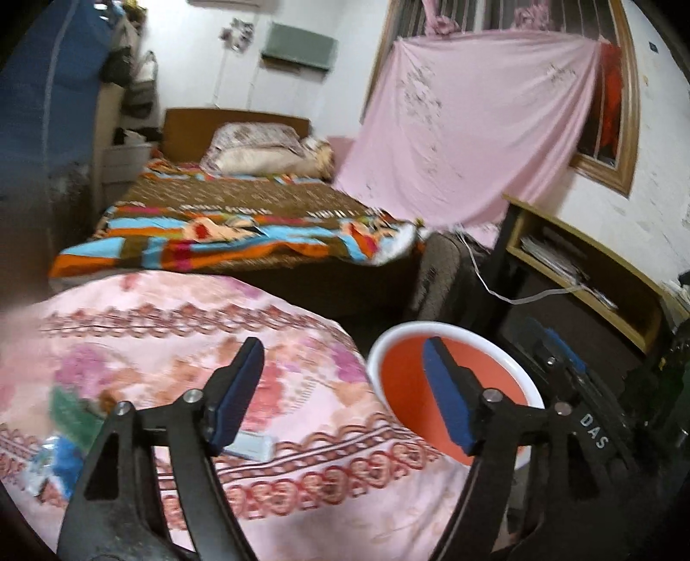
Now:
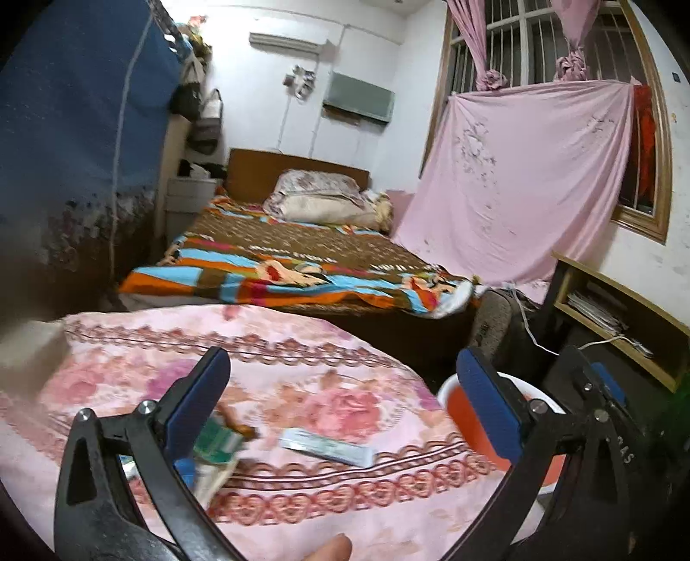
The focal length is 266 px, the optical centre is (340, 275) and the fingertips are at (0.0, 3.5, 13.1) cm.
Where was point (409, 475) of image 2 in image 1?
[315, 474]
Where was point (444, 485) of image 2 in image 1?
[362, 487]
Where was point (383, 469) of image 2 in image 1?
[282, 465]
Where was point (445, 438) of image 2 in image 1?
[365, 422]
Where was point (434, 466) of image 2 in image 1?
[348, 461]
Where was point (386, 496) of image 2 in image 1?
[284, 502]
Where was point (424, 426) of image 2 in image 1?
[340, 404]
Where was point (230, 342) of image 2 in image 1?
[125, 316]
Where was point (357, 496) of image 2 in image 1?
[250, 502]
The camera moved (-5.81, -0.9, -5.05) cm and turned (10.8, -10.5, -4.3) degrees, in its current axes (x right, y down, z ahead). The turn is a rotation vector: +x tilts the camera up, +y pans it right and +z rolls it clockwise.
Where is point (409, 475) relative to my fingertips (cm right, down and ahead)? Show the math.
Match in image 1: (315, 474)
Lens distortion: too large to triangulate
Estimated depth ≈ 16.0 cm
Right of the camera ≈ 5.4 cm
Down from the camera ≈ 15.8 cm
Offset = (right, down, depth) - fingertips = (5.4, 15.8, 16.0) - (0.0, 3.5, 13.1) = (5.4, 12.3, 2.9) cm
Would the fingertips close on that exact spot? no
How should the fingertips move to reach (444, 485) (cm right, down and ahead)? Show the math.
Match in image 1: (362, 487)
Lens distortion: too large to triangulate
Estimated depth ≈ 14.8 cm
Right of the camera ≈ 8.2 cm
Down from the camera ≈ 16.6 cm
Offset = (right, down, depth) - fingertips = (8.2, 16.6, 14.8) - (0.0, 3.5, 13.1) = (8.2, 13.1, 1.7) cm
Would the fingertips close on that exact spot? no
